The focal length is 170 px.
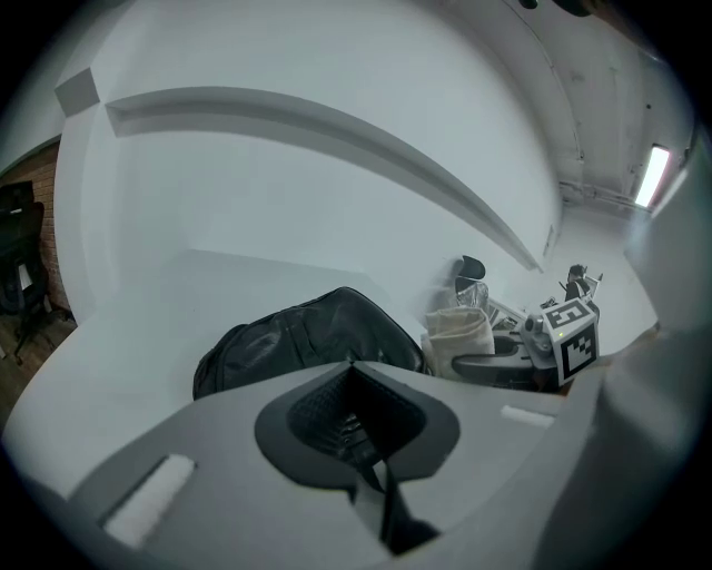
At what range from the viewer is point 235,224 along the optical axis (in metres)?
0.68

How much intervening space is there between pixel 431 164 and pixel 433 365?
1017 millimetres

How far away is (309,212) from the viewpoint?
792 millimetres

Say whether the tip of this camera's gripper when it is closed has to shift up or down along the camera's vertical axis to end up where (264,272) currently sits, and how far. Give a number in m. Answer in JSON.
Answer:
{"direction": "up", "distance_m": 0.097}

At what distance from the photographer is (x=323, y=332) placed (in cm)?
26.3

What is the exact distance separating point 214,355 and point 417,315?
1.43 metres

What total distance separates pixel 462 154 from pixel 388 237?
716 mm

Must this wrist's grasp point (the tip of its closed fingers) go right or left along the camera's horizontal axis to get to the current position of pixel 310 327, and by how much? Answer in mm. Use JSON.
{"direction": "left", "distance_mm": 82}

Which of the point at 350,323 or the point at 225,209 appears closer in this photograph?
the point at 350,323

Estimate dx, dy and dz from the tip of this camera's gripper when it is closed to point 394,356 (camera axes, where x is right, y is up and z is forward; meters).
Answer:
(0.045, -0.045, 0.098)

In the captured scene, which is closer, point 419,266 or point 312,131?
point 312,131

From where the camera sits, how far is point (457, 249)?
50.09 inches

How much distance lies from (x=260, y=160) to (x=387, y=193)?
684 millimetres

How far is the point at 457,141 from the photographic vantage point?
73.0 cm

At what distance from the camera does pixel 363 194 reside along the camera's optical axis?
84.9 centimetres

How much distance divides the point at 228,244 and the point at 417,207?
110.9 cm

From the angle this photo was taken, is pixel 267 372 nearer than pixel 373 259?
Yes

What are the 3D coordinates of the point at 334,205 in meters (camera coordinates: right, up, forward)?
(-0.105, 0.402, 0.823)

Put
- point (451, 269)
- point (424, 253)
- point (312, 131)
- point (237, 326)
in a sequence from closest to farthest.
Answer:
point (237, 326) → point (312, 131) → point (424, 253) → point (451, 269)

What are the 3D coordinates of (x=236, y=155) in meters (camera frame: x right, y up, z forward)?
(-0.541, 0.584, 0.563)

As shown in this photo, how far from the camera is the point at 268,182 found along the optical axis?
0.67 metres

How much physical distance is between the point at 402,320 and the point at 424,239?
0.74m

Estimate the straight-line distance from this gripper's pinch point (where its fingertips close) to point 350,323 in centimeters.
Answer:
15.8

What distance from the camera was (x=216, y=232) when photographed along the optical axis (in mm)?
660

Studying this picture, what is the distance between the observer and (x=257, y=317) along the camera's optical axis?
15.05 inches

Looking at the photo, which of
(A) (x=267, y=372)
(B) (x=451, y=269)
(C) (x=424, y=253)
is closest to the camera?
(A) (x=267, y=372)

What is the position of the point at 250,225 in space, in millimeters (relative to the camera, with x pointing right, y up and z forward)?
(-500, 277, 714)
